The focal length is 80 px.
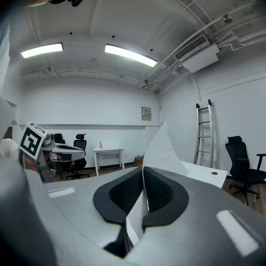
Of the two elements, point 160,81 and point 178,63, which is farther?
point 160,81

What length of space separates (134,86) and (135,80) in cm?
41.9

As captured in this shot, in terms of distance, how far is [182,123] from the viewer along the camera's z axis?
6.416 ft

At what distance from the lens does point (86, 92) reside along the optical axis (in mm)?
2046

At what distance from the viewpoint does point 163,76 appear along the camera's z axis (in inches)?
75.69

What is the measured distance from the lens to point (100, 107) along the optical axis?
7.230 ft

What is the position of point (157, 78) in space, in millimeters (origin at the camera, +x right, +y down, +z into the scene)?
(716, -1727, 2070)

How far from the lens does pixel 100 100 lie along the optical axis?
2.197m

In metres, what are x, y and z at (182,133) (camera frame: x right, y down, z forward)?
(1.405, 0.031, 1.965)

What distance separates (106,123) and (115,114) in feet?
1.202

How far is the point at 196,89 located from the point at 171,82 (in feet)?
3.078

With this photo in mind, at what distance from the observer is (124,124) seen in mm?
2460

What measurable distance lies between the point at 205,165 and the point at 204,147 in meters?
0.470

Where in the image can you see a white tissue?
(161, 149)

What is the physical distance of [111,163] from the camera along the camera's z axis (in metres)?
2.387

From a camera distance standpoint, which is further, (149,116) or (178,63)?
(149,116)

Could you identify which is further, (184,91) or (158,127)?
(158,127)

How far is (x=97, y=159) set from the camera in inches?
89.33
